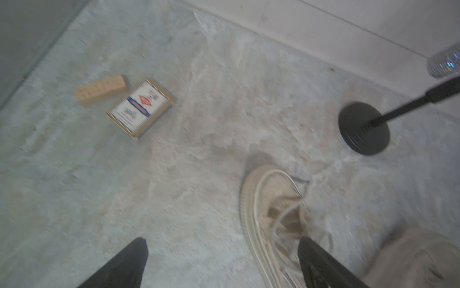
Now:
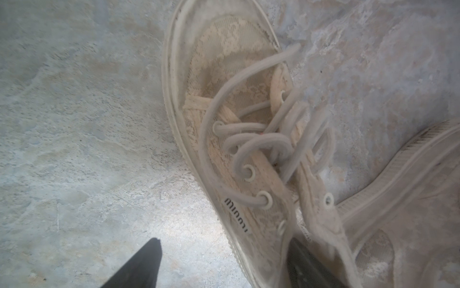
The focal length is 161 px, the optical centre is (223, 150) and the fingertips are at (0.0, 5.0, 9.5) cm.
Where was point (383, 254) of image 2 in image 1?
out of view
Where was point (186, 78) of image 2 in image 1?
[261, 207]
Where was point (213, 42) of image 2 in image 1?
[272, 193]
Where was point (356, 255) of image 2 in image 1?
out of view
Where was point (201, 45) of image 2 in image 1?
[268, 194]
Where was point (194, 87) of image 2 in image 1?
[263, 211]
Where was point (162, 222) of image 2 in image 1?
out of view
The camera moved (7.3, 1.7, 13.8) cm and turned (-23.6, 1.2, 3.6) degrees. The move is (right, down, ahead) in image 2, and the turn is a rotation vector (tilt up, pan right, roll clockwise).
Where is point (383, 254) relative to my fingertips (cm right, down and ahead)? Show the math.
Same point in image 1: out of view, so can't triangulate
Estimated depth ≈ 12.8 cm
Right of the camera ≈ 12.9 cm
Down from the camera ≈ 7.7 cm
From the fingertips = (right, down, depth) - fingertips = (12.9, 7.7, 12.8) - (0.0, 5.0, 9.5) = (12.9, 2.7, 3.3) cm
Would closing now pinch that exact spot? no
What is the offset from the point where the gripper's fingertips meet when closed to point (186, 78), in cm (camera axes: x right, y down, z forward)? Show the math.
Same point in image 1: (261, 207)
Lens distortion: small
Without the rotation = (261, 207) rotated by (23.6, -1.2, -3.6) degrees = (257, 136)
Shift in x = 257 - 186 = 71 px
Pixels from centre = 257 - 223 = 34 px
Depth = (focal length * move right - pixels from centre * move ahead) / shift = (161 * 7.3 - 34 * 13.8) / 71 = (1175.3 - 469.2) / 71 = 706.1 / 71 = 9.9 cm
Right of the camera ≈ -2.3 cm
Down from the camera ≈ -4.2 cm
From the fingertips = (right, down, depth) - fingertips = (-2.3, -4.2, 9.9) - (0.0, 5.0, 9.5) = (-2.3, -9.2, 0.4) cm
Would closing now pinch that exact spot? no
